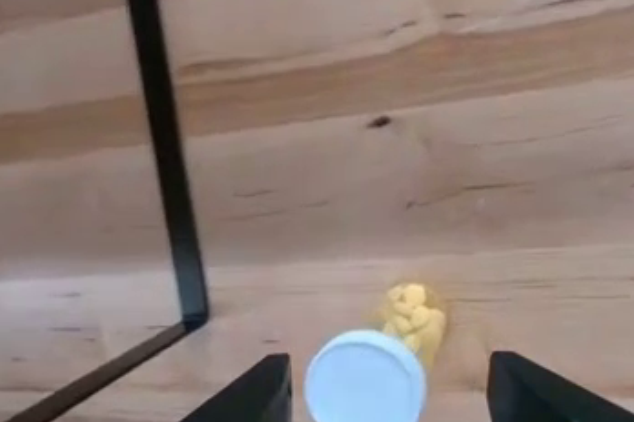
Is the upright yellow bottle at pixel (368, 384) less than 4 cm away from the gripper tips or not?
yes
